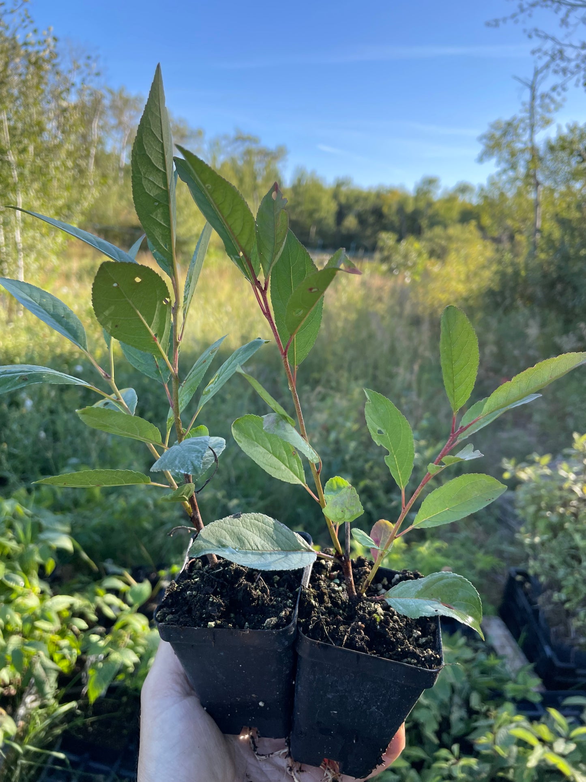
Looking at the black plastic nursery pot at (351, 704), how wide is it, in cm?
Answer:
Maybe 6 centimetres.
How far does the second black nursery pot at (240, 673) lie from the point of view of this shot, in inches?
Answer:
It's about 9 inches away.
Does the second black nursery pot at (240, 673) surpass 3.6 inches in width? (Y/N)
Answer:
N
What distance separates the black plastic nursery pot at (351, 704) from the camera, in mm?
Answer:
Depth: 238 millimetres.
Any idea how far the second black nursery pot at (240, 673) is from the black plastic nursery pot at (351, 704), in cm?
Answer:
I get 5 centimetres.
